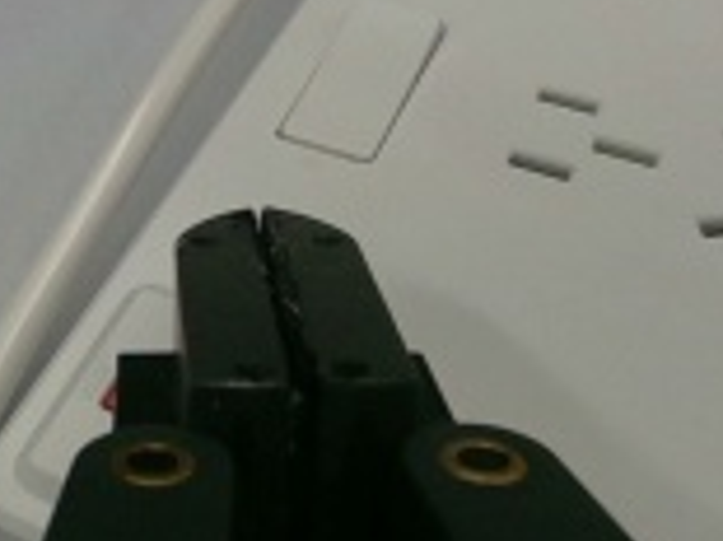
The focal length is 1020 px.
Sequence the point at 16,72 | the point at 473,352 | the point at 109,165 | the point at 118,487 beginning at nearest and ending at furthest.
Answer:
the point at 118,487 < the point at 473,352 < the point at 109,165 < the point at 16,72

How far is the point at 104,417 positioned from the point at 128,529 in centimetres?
4.8

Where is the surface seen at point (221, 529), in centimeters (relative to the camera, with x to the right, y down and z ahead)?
(-0.9, 1.6, 6.3)

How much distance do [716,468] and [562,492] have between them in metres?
0.048

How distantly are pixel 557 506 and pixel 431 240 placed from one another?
0.063 metres

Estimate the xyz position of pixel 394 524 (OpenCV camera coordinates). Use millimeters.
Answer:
(2, 18, 73)

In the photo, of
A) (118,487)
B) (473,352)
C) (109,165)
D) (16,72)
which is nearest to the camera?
(118,487)

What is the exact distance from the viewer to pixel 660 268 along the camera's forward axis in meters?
0.126

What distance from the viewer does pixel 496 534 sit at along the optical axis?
0.209 feet

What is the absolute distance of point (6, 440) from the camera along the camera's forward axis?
0.355ft

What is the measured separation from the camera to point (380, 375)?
75 millimetres

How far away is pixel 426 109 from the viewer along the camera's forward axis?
0.460ft

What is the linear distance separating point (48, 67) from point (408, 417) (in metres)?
0.130

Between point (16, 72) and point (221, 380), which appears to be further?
point (16, 72)

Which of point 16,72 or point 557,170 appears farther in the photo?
point 16,72

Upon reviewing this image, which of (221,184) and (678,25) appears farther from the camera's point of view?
(678,25)

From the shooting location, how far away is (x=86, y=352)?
111 mm

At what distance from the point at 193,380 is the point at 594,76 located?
0.292ft

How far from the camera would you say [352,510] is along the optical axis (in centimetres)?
7.5

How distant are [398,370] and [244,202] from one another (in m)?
0.059

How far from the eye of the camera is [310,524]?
0.076 m

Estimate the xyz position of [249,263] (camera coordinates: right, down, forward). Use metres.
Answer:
(-0.011, -0.001, 0.094)

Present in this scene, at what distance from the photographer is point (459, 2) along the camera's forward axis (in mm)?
153
